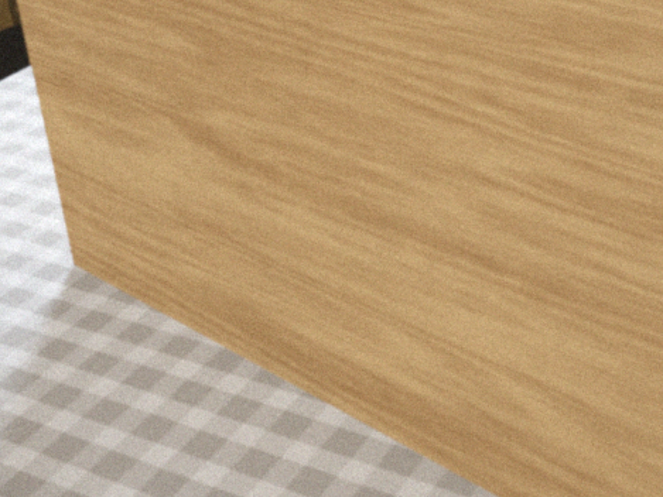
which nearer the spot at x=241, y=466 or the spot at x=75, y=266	The spot at x=241, y=466.
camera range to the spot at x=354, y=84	50 cm.
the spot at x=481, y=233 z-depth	49 cm.
